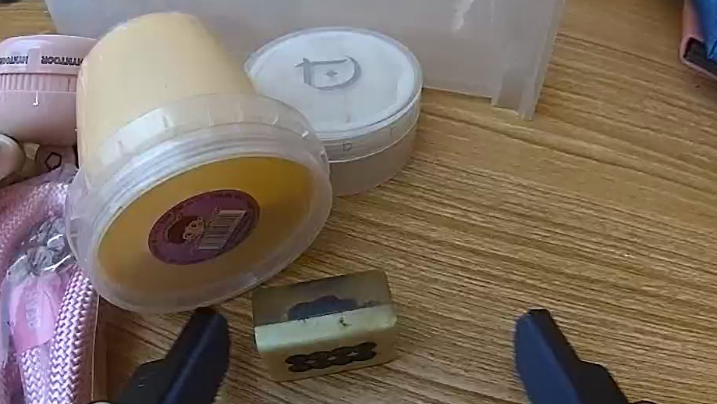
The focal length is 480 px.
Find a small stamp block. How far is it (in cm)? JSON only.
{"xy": [324, 333], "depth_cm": 10.9}
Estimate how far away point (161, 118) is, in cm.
8.9
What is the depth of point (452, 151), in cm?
18.2
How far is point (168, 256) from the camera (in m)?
0.11
